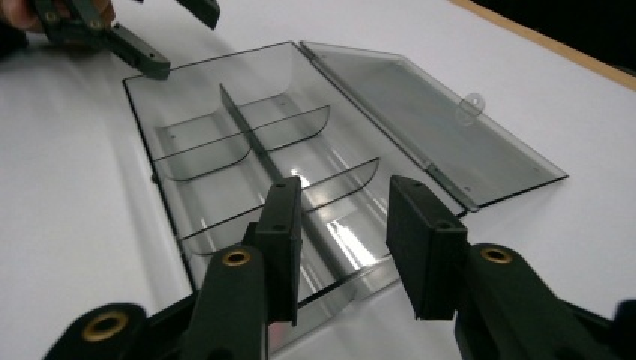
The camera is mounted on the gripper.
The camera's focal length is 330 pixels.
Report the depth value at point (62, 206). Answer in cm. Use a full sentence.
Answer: Along the camera's viewing axis, point (62, 206) is 20 cm out.
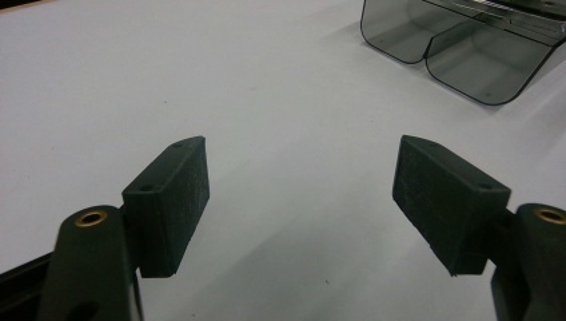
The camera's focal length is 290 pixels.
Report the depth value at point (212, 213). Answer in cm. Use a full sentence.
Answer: Along the camera's viewing axis, point (212, 213) is 13 cm out.
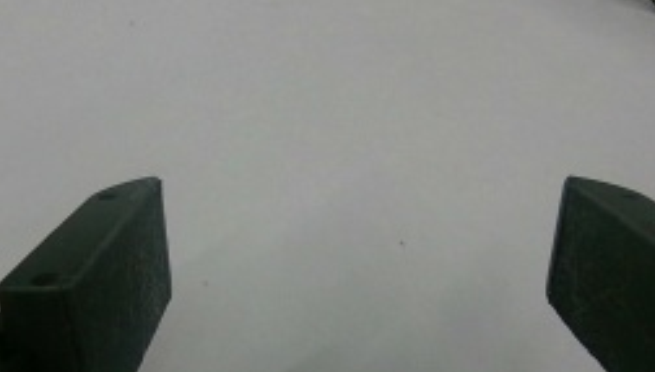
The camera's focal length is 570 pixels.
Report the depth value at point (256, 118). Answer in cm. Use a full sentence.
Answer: Along the camera's viewing axis, point (256, 118) is 19 cm out.
